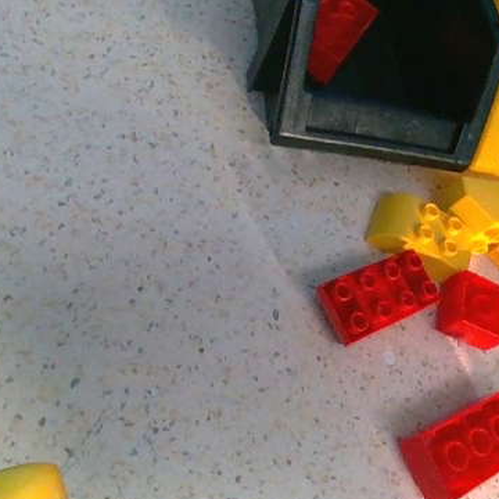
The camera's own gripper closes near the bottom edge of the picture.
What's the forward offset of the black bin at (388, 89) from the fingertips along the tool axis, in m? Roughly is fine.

0.30 meters

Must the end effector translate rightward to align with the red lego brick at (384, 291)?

yes

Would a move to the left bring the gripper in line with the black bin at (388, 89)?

no

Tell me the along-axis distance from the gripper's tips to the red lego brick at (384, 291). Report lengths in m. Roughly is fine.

0.17 meters

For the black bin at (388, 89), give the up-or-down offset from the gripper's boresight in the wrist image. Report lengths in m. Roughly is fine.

up by 0.03 meters

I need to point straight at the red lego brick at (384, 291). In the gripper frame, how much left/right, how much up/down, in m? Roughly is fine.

right by 0.04 meters / down by 0.05 meters

